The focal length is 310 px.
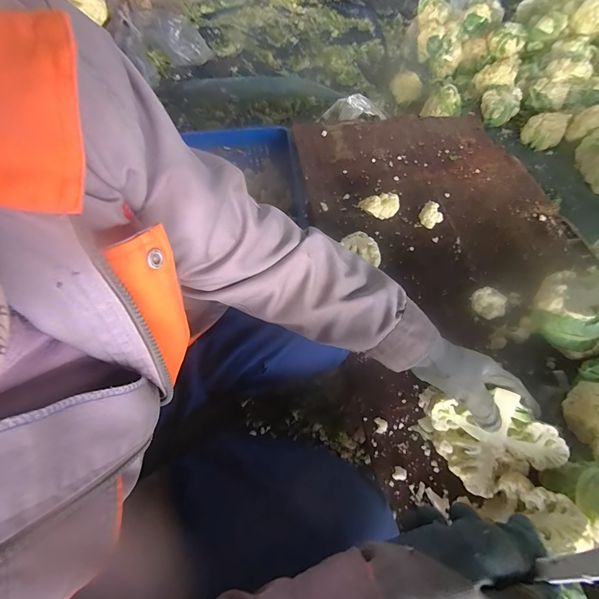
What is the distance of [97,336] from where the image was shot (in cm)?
18.1

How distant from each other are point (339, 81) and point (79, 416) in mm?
1950

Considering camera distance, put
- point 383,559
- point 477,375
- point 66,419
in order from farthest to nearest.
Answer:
1. point 477,375
2. point 383,559
3. point 66,419

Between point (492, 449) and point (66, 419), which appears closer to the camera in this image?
point (66, 419)

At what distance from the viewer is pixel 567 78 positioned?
1192 millimetres

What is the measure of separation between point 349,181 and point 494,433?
571mm

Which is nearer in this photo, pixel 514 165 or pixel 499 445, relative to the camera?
pixel 499 445

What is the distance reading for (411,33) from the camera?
5.951 feet

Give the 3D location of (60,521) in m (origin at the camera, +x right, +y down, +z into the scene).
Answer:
(-0.115, 0.106, 0.151)

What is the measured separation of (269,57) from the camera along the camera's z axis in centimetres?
184.5

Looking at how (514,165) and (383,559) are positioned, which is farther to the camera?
(514,165)

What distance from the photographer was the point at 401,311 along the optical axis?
0.358 m

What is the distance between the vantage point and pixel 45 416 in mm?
149

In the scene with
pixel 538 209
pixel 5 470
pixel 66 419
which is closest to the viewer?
pixel 5 470

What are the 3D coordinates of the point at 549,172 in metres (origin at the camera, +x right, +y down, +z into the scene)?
(0.909, -0.460, 1.138)

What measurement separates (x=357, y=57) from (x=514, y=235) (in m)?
1.735

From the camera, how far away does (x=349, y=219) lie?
2.149 ft

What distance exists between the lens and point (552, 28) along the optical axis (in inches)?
50.78

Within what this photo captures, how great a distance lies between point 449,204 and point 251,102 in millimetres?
1332

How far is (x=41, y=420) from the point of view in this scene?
5.78 inches

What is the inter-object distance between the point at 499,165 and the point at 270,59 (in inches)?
65.92

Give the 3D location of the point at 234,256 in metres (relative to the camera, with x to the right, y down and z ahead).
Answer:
(-0.059, -0.039, 0.283)

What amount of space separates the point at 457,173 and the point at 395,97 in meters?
1.005
